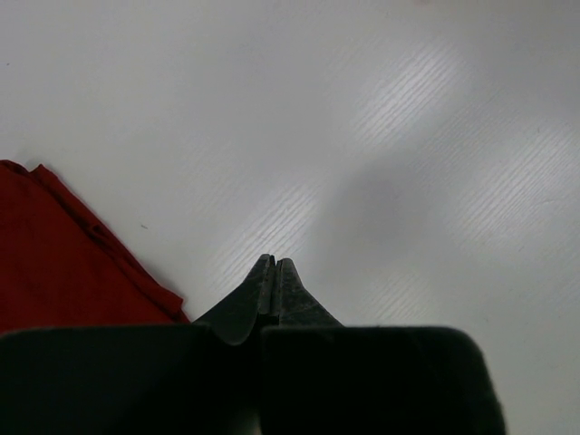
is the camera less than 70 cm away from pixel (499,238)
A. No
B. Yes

B.

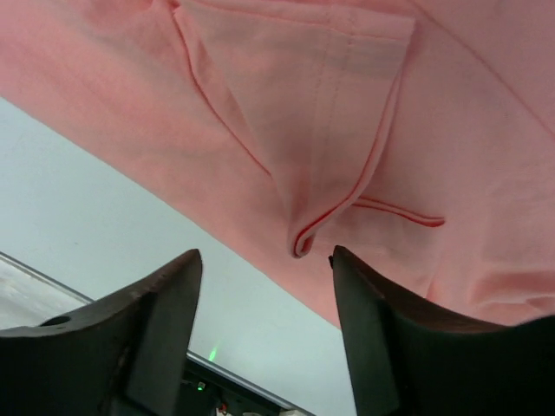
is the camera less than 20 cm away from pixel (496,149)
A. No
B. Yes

B.

